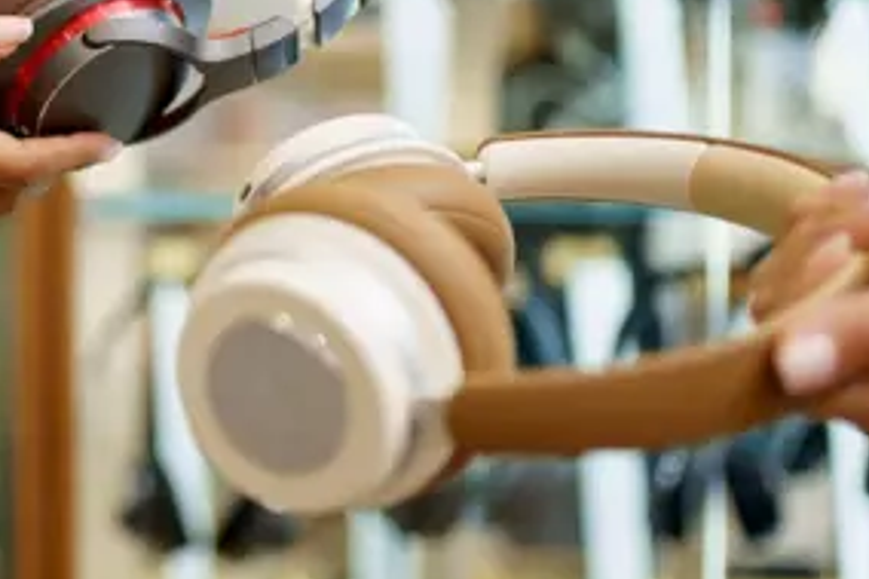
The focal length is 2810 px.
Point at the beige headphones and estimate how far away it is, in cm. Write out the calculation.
Position in the image: (429, 323)
Edge pixels: (179, 359), (864, 255)
Apparent span = √((864 - 179)² + (359 - 255)²) = 693 px
Real span ≈ 18.0 cm
Depth = focal length · real span / apparent span = 2810 · 18.0 / 693 = 73.0 cm
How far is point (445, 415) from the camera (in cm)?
71.9
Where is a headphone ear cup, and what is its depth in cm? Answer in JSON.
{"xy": [78, 16], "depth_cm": 87.2}
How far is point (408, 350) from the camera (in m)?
0.72
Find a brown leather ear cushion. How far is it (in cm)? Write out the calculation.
Position in the image: (426, 249)
Edge pixels: (335, 176), (515, 356)
Apparent span = √((515 - 335)² + (356 - 176)²) = 255 px
Real span ≈ 6.7 cm
Depth = focal length · real span / apparent span = 2810 · 6.7 / 255 = 73.8 cm
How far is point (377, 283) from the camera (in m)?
0.72
